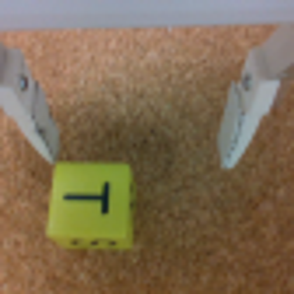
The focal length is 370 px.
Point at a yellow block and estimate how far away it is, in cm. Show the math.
Location: (92, 204)
Endpoints: (49, 202), (132, 208)
Apparent size = √((132 − 49)² + (208 − 202)²) = 83 px
Real size ≈ 3.7 cm
Distance from the camera = focal length × real size ÷ apparent size = 370 × 3.7 ÷ 83 = 16.5 cm
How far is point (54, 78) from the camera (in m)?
0.228
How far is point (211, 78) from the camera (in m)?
0.225
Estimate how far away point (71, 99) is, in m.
0.222
